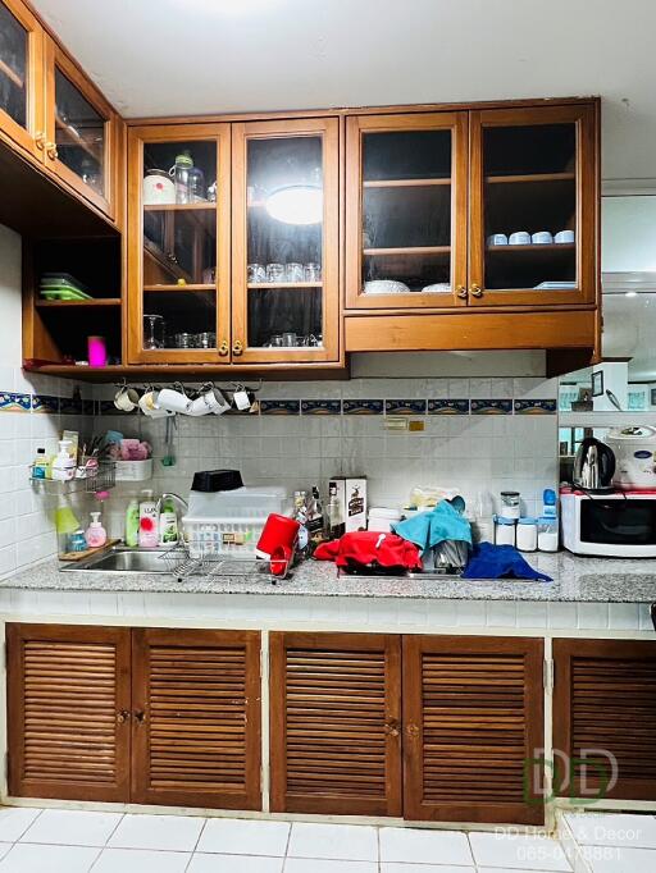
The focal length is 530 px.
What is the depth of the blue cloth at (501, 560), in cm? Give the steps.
Edge pixels: (461, 575), (551, 578)
Actual size ≈ 31.2 cm
Size in pixels = √((551 − 461)² + (578 − 575)²) = 90 px
Depth = focal length × actual size ÷ size in pixels = 530 × 31.2 ÷ 90 = 183.7 cm
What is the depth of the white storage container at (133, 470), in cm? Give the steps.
Edge pixels: (114, 472), (153, 469)
Actual size ≈ 16.4 cm
Size in pixels = √((153 − 114)² + (472 − 469)²) = 39 px
Depth = focal length × actual size ÷ size in pixels = 530 × 16.4 ÷ 39 = 222.9 cm
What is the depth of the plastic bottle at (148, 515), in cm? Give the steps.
Edge pixels: (149, 489), (148, 548)
Actual size ≈ 25.7 cm
Size in pixels = √((149 − 148)² + (548 − 489)²) = 59 px
Depth = focal length × actual size ÷ size in pixels = 530 × 25.7 ÷ 59 = 230.9 cm
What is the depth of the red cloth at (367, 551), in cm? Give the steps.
Edge pixels: (314, 549), (421, 554)
Actual size ≈ 38.8 cm
Size in pixels = √((421 − 314)² + (554 − 549)²) = 107 px
Depth = focal length × actual size ÷ size in pixels = 530 × 38.8 ÷ 107 = 192.2 cm
